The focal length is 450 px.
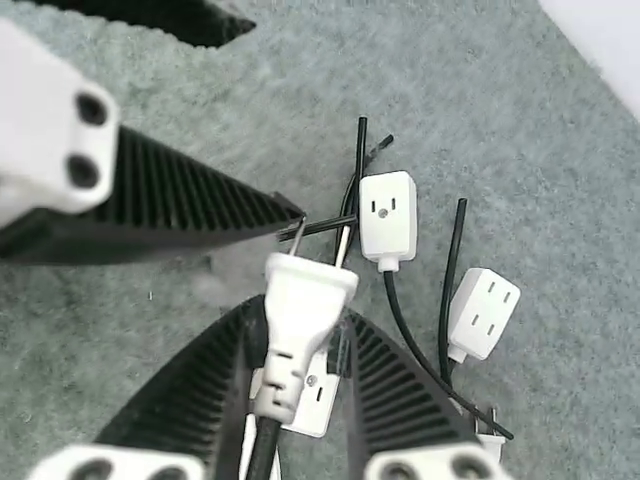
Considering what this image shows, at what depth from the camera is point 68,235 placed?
0.068 m

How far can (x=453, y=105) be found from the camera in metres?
0.317

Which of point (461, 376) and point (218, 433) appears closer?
point (218, 433)

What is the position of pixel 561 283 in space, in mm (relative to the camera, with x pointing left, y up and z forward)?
(-160, -29, 312)

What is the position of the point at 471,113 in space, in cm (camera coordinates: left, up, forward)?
(-10.0, 9.0, 32.1)

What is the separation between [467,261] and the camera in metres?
0.292

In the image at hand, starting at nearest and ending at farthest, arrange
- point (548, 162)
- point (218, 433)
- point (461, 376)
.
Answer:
point (218, 433), point (461, 376), point (548, 162)

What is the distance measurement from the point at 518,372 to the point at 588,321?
0.231 feet

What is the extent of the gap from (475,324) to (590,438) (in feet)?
0.394

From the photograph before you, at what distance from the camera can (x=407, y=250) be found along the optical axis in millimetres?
248

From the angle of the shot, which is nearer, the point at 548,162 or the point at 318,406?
the point at 318,406

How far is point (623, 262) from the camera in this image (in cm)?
33.5

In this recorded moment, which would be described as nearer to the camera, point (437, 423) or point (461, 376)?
point (437, 423)

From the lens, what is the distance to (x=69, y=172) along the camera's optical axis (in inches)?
2.45

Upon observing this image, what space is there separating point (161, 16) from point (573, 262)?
0.308m

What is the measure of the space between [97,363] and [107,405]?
0.066 feet

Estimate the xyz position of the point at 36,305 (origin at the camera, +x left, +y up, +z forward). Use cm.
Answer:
(13.7, -3.0, 21.1)

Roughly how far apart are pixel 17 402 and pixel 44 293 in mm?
49

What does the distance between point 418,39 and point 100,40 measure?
0.205m

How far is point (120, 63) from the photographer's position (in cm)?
24.8

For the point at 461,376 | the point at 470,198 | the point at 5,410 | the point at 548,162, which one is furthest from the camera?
the point at 548,162

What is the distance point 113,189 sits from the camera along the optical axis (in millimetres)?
74

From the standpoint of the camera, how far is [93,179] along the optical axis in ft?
0.214
